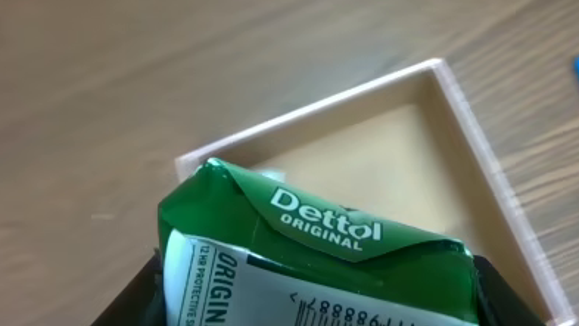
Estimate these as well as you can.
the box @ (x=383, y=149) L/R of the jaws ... right
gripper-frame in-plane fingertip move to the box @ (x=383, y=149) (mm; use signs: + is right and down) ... [48, 144]
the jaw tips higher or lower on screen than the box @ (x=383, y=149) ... lower
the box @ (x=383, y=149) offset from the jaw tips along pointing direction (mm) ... 290
